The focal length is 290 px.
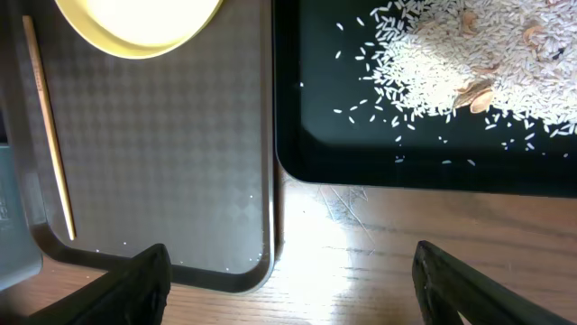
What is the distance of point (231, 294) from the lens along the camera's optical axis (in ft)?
0.948

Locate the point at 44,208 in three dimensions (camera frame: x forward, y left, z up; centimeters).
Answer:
(34.1, 28.4, -5.5)

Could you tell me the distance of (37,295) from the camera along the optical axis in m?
0.382

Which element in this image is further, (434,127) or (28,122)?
(28,122)

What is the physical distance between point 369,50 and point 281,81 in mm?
70

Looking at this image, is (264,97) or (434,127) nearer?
(434,127)

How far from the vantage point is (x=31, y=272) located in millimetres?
359

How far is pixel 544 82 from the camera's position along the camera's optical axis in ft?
0.638

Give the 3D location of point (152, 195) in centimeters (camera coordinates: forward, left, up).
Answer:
(29.9, 13.6, -3.5)

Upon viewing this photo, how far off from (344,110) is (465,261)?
0.517 feet

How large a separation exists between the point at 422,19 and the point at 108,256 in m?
0.387

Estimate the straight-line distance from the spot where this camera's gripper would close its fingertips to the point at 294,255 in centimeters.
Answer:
18.7

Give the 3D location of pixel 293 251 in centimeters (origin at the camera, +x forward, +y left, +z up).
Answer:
(27.4, -0.7, -8.4)

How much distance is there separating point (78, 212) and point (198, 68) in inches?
8.79

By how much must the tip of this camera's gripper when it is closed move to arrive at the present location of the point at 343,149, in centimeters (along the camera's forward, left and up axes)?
(14.6, -4.8, 4.4)

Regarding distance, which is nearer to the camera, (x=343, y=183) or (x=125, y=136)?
(x=343, y=183)

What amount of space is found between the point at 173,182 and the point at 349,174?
172 millimetres

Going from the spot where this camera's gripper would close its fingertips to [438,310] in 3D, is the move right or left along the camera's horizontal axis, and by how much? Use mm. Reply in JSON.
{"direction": "right", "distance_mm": 44}

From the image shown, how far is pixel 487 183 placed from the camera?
20.7 cm

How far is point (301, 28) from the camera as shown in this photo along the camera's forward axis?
230 millimetres

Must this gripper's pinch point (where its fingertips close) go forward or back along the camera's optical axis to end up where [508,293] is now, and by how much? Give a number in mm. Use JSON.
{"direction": "back", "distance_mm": 33}

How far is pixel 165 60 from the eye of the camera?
26.6cm

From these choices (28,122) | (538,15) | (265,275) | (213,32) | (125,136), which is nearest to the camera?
(538,15)

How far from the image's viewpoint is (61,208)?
1.098 ft

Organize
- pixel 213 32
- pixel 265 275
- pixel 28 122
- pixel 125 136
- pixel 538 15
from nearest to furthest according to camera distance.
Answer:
pixel 538 15, pixel 213 32, pixel 265 275, pixel 125 136, pixel 28 122

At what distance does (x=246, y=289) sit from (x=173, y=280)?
8.4 cm

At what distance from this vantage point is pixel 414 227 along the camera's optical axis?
242 mm
